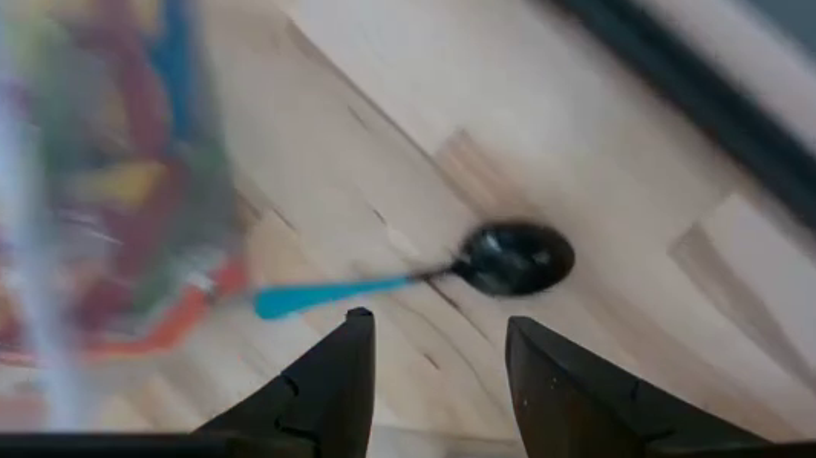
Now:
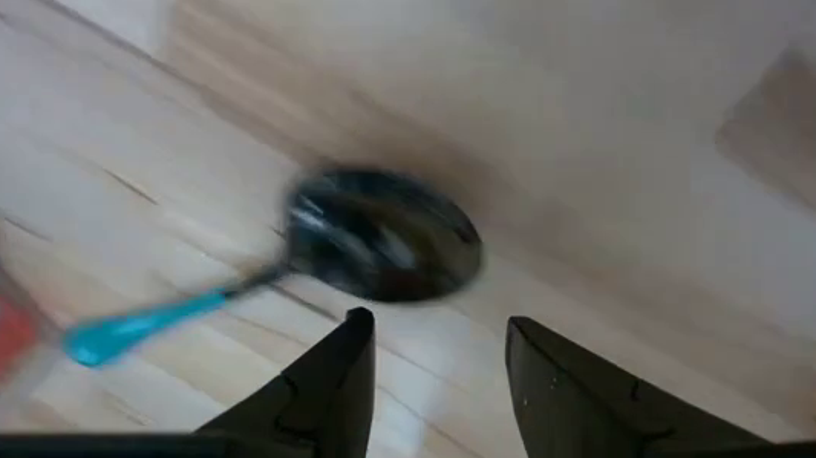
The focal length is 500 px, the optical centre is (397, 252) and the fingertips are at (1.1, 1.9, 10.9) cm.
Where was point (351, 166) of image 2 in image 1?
[506, 227]
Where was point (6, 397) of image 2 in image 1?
[218, 316]
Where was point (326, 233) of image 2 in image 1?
[497, 255]
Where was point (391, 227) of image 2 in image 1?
[526, 259]
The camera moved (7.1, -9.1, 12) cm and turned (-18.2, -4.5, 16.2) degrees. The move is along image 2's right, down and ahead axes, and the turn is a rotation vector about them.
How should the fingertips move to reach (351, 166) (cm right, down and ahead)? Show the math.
In image 1: (506, 227)
Lens distortion: small
Corrected for the turn = (506, 227) rotated by (18.2, 4.5, -16.2) degrees = (522, 20)
Parallax in x = 522 - 351 = 171 px
Pixels from centre = 522 - 397 = 125 px
Depth = (focal length · move right - pixels from centre · move ahead) / parallax = (500 · 7.1 - 125 · 12) / 171 = (3550 - 1500) / 171 = 2050 / 171 = 12.0 cm
Right of the camera = (x - centre x) · depth / focal length = (351 - 397) · 12.0 / 500 = -1.1 cm
Down from the camera = (y - centre y) · depth / focal length = (166 - 252) · 12.0 / 500 = -2.1 cm
From the fingertips = (right, down, depth) - fingertips = (-1.1, -2.1, 12.0) - (1.1, 1.9, 10.9) = (-2.2, -4.0, 1.1) cm
Between the fingers? no
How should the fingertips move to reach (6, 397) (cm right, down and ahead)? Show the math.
In image 1: (218, 316)
Lens distortion: small
Corrected for the turn = (218, 316) rotated by (18.2, 4.5, -16.2) degrees = (264, 199)
Parallax in x = 264 - 6 = 258 px
Pixels from centre = 264 - 397 = -133 px
Depth = (focal length · move right - pixels from centre · move ahead) / parallax = (500 · 7.1 - (-133) · 12) / 258 = (3550 - (-1596)) / 258 = 5146 / 258 = 19.9 cm
Right of the camera ≈ -15.7 cm
Down from the camera ≈ 5.9 cm
From the fingertips = (right, down, depth) - fingertips = (-15.7, 5.9, 19.9) - (1.1, 1.9, 10.9) = (-16.8, 4.0, 9.0) cm
Between the fingers? no
